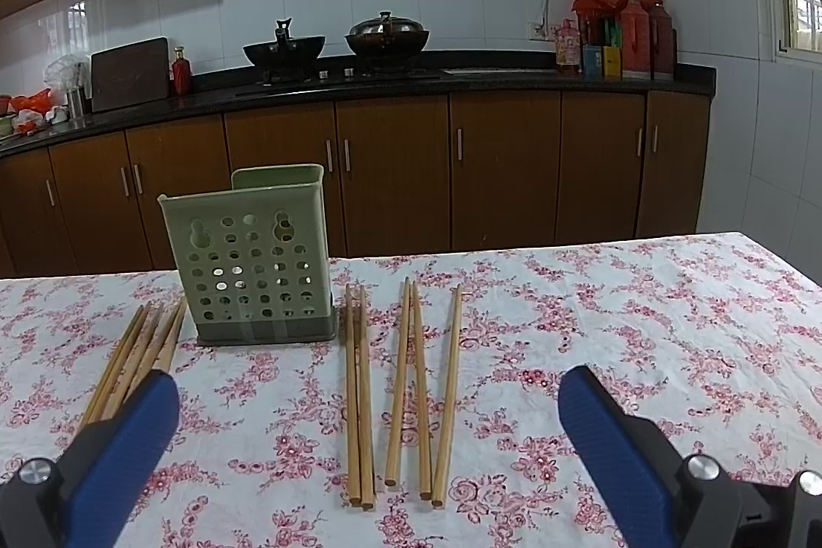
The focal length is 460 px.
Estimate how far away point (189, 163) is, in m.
1.495
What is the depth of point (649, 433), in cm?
7.6
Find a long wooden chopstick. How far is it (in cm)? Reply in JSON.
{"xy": [416, 311], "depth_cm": 42.9}
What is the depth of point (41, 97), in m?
1.771
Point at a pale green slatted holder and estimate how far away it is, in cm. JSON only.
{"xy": [251, 247], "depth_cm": 35.8}
